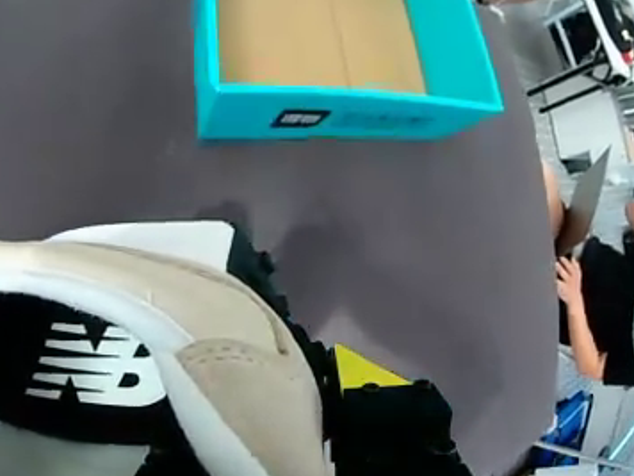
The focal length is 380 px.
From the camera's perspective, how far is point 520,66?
1929 mm

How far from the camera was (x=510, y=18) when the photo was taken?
6.487 ft

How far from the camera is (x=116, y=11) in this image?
1.238 feet

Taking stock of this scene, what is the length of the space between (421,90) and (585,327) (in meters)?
0.927

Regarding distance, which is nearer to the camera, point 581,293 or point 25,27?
point 25,27

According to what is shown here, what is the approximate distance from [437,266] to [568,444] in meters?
2.228

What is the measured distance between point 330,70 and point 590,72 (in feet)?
5.656

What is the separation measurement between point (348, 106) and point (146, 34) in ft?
0.921

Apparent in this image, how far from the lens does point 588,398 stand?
178.2 cm

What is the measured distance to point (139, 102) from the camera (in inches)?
15.38

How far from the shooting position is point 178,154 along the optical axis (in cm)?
40.8

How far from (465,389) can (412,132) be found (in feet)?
1.381

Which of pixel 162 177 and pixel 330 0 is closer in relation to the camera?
pixel 162 177

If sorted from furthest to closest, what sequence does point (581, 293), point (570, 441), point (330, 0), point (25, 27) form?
point (570, 441) > point (581, 293) > point (330, 0) > point (25, 27)

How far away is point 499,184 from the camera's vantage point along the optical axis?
2.014ft

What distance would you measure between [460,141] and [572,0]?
8.945 feet

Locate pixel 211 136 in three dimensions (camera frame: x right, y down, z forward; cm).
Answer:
(-12.3, -11.7, 41.3)

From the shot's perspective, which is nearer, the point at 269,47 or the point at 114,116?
the point at 114,116

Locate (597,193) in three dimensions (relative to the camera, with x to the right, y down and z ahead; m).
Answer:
(0.689, -0.094, 0.728)

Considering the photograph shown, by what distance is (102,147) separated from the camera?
372mm

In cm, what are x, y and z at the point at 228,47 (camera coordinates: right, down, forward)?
(-11.4, -24.6, 43.2)

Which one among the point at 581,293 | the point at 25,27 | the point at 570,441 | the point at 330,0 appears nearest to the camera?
the point at 25,27

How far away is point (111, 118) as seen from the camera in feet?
1.236
